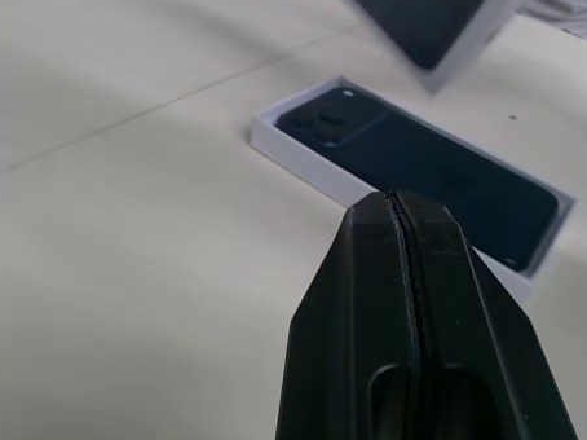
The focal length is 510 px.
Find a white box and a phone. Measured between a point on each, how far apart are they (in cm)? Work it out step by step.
White box: pixel (321, 174), depth ≈ 27.9 cm
Phone: pixel (373, 128), depth ≈ 30.4 cm
Gap in the image plane ≈ 4.0 cm
Depth gap = 30.4 - 27.9 = 2.5 cm
Distance = sqrt(gap in the image plane^2 + depth gap^2) = sqrt(4.0^2 + 2.5^2) = 4.7 cm
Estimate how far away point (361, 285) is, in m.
0.065
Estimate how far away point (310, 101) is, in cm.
31.7
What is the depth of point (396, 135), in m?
0.303
